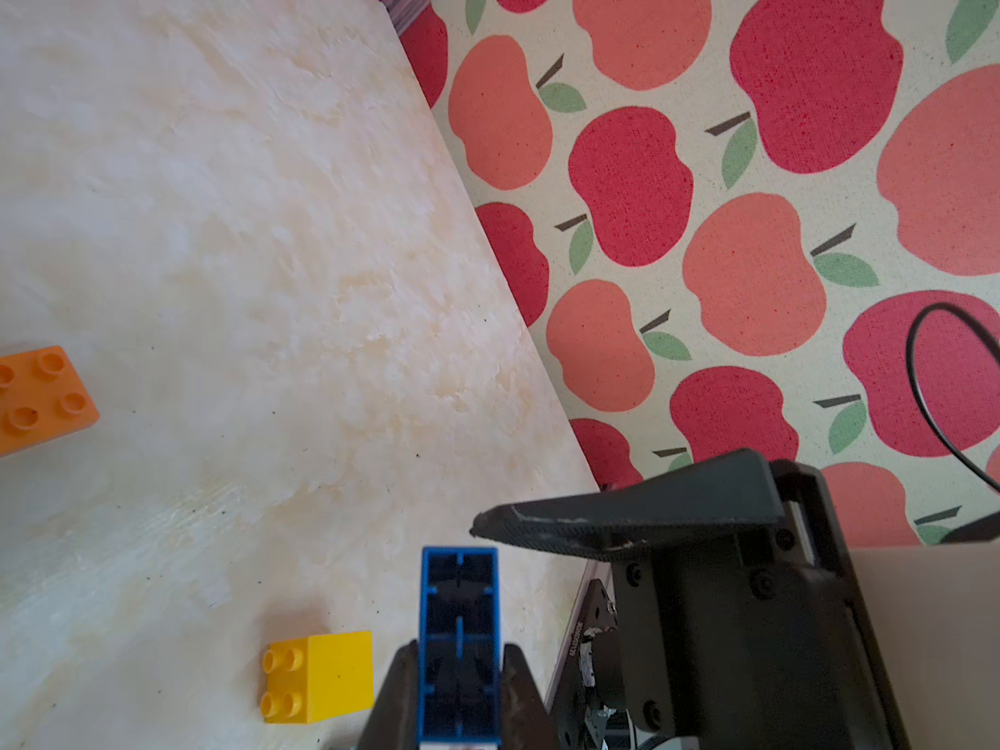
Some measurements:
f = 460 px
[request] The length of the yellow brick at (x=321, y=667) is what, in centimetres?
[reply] The estimate for the length of the yellow brick at (x=321, y=667) is 4.7 centimetres.
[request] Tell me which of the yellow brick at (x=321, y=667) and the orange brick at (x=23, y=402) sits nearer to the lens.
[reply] Between the yellow brick at (x=321, y=667) and the orange brick at (x=23, y=402), the one closer to the camera is the orange brick.
